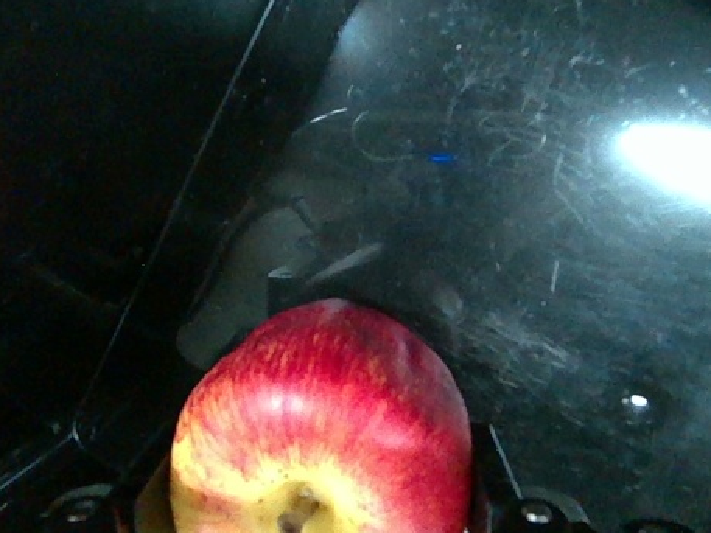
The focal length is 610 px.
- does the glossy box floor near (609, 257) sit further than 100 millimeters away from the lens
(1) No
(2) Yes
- 2
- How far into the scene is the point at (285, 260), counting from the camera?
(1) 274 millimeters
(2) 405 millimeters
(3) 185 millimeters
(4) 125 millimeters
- 3
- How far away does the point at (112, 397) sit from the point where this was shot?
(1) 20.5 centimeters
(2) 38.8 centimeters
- 1
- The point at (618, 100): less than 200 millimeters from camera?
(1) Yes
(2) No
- 1
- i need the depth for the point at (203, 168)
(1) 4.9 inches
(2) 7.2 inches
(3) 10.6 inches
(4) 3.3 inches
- 2
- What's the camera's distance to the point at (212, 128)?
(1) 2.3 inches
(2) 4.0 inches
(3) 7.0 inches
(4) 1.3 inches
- 3
